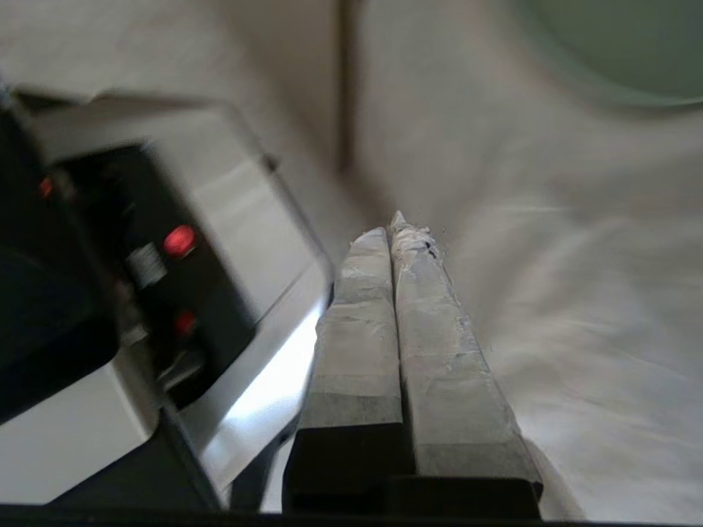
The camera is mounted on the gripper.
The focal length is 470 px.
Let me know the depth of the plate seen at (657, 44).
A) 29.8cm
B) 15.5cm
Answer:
A) 29.8cm
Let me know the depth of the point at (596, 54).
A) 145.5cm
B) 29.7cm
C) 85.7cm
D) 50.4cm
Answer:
B) 29.7cm
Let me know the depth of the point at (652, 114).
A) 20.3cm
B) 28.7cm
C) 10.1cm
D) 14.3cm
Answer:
B) 28.7cm
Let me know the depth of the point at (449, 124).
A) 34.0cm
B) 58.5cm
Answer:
A) 34.0cm
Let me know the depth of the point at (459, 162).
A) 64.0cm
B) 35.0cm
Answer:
B) 35.0cm
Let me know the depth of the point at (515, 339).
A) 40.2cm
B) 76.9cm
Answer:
A) 40.2cm
